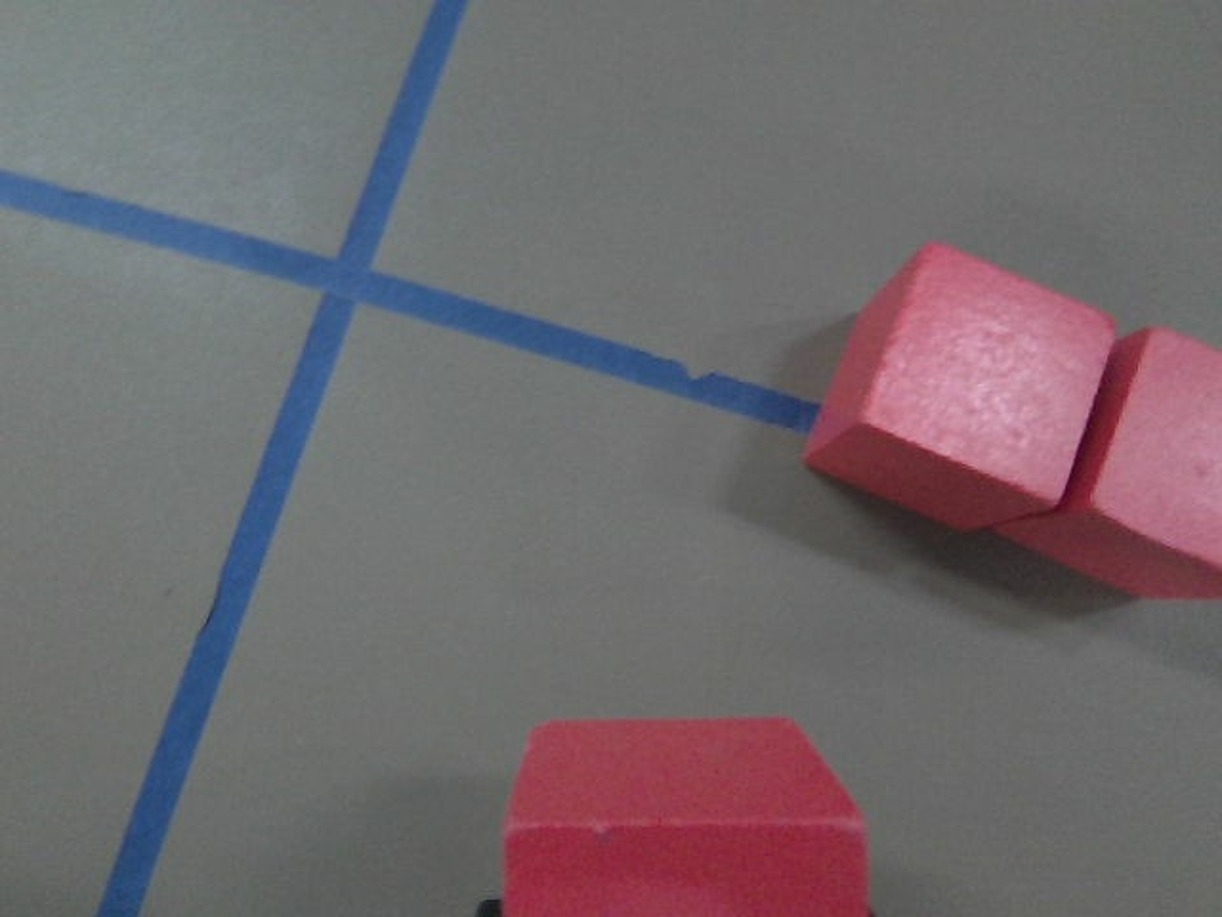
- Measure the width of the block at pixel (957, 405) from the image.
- 6 centimetres
